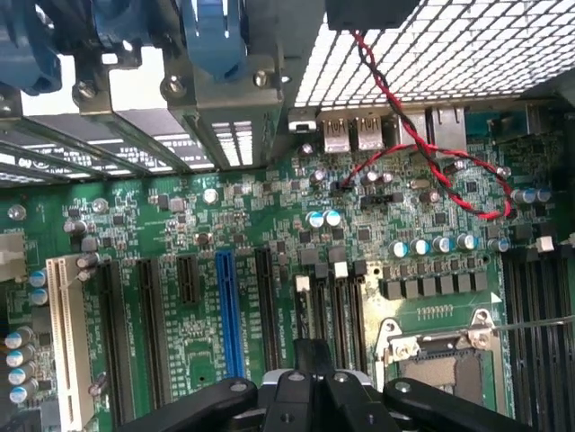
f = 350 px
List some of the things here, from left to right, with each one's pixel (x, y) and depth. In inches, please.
- blue plastic clip: [30, 63]; 2.8 in
- white expansion slot: [68, 323]; 6.9 in
- black expansion slot: [113, 325]; 7.3 in
- black expansion slot: [149, 286]; 7.3 in
- black expansion slot: [189, 277]; 7.4 in
- green motherboard: [198, 281]; 7.5 in
- blue plastic clip: [216, 44]; 2.9 in
- blue expansion slot: [225, 260]; 7.4 in
- black expansion slot: [263, 259]; 7.5 in
- black memory slot: [301, 305]; 7.7 in
- black memory slot: [318, 287]; 7.7 in
- black memory slot: [338, 287]; 7.8 in
- black memory slot: [357, 328]; 7.8 in
- black expansion slot: [543, 358]; 8.1 in

